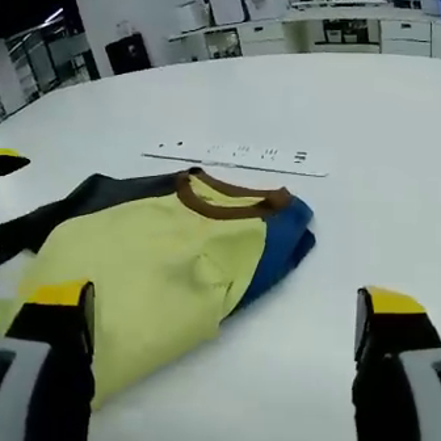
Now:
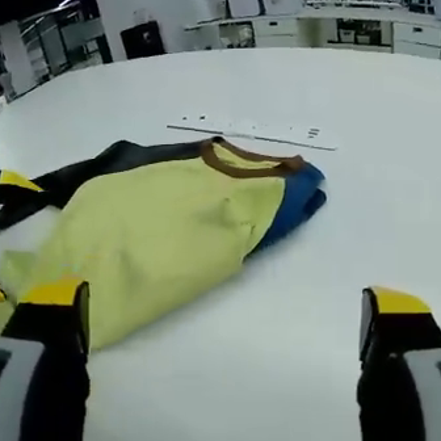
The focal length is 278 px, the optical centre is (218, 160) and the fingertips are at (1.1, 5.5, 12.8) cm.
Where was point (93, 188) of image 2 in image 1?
[66, 232]
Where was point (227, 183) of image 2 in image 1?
[203, 226]
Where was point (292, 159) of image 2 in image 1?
[276, 192]
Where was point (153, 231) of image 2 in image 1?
[125, 285]
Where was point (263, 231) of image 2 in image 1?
[241, 290]
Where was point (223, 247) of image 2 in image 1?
[198, 308]
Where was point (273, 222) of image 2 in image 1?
[253, 277]
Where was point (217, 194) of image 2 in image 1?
[191, 243]
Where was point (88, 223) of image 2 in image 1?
[62, 271]
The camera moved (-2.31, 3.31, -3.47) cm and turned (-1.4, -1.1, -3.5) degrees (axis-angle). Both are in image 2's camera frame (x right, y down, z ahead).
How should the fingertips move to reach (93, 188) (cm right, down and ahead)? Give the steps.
Same point in image 1: (66, 232)
Lens distortion: too large to triangulate
Depth ≈ 33.0 cm
Right of the camera ≈ -16.0 cm
Down from the camera ≈ 3.6 cm
From the fingertips = (right, down, depth) - fingertips = (-16.0, 3.6, 33.0) - (1.1, 5.5, 12.8) = (-17.1, -1.9, 20.2) cm
Between the fingers? no
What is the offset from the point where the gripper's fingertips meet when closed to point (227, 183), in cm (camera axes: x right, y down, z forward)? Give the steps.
Same point in image 1: (203, 226)
Lens distortion: small
With the camera's turn undone = (203, 226) rotated by (1.4, 1.1, 3.5) degrees = (205, 218)
Shift in y = 218 - 183 = 35 px
Pixels from centre = 218 - 160 = 58 px
Depth = (focal length · move down - pixels from centre · move ahead) / shift = (278 · 3.31 - 58 · (-3.47)) / 35 = (920.18 - (-201.26)) / 35 = 1121.44 / 35 = 32.0 cm
Right of the camera = (x - centre x) · depth / focal length = (227 - 218) · 32.0 / 278 = 1.0 cm
Down from the camera = (y - centre y) · depth / focal length = (183 - 160) · 32.0 / 278 = 2.6 cm
From the fingertips = (right, down, depth) - fingertips = (1.0, 2.6, 32.0) - (1.1, 5.5, 12.8) = (-0.1, -2.9, 19.2) cm
Between the fingers? no
